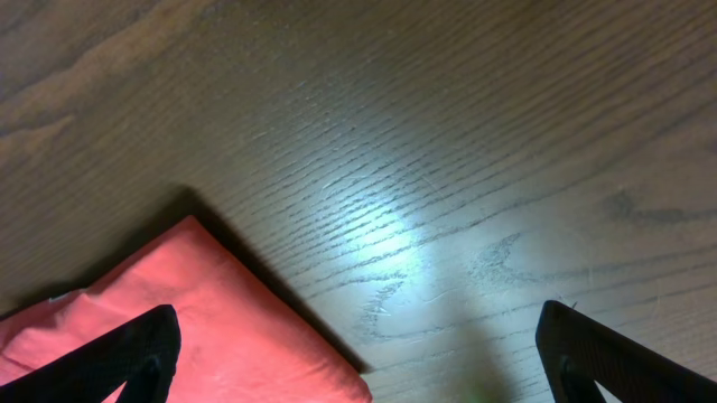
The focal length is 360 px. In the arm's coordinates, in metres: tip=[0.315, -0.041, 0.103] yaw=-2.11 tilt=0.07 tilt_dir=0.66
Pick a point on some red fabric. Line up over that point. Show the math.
Red fabric: at (258, 357)
Where the gripper would land: (369, 179)
Offset right in the image ≈ -0.077 m
Offset up in the image ≈ -0.135 m
Image right, in the arm's axes = (cos(yaw), sin(yaw)) = (cos(-2.11), sin(-2.11)) = (-0.513, -0.858)
Image up, in the arm's axes = (-sin(yaw), cos(yaw)) = (0.858, -0.513)
Move = offset right · image right + offset up · image up = -0.077 · (-0.513, -0.858) + (-0.135) · (0.858, -0.513) = (-0.076, 0.135) m
New position = tip + move = (0.315, -0.041) + (-0.076, 0.135) = (0.239, 0.094) m
Distance to move = √((-0.076)² + 0.135²) = 0.155 m
Lined up already (within 0.02 m)? 0.155 ≥ 0.02, so no
